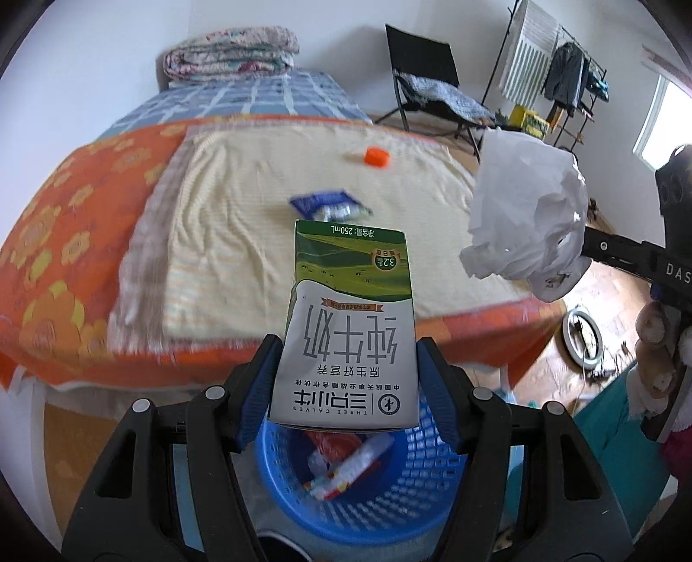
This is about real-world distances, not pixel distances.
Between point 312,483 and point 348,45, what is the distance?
2.161m

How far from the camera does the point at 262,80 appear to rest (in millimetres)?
1076

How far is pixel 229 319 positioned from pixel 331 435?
320mm

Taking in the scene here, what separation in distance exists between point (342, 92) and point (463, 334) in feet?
3.809

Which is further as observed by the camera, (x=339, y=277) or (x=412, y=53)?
(x=412, y=53)

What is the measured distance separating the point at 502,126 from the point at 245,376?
5.148 feet

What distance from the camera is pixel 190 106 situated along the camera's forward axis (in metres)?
0.697

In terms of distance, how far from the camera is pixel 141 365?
0.617 ft

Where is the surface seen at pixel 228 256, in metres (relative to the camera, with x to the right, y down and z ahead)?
(-0.128, -0.018, 0.267)

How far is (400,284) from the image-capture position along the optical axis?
12.7 centimetres

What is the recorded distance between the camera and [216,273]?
0.829ft

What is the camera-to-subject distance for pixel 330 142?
49.6 centimetres

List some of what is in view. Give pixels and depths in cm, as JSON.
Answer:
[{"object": "green-and-white milk carton", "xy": [348, 320], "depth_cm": 11.4}, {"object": "blue basket", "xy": [415, 489], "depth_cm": 27.1}]

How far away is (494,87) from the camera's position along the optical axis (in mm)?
1416

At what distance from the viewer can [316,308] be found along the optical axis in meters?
0.116

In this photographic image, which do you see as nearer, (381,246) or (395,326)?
(395,326)

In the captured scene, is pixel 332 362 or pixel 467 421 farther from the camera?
pixel 332 362

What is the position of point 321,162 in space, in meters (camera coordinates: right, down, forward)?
(-0.045, -0.191, 0.432)
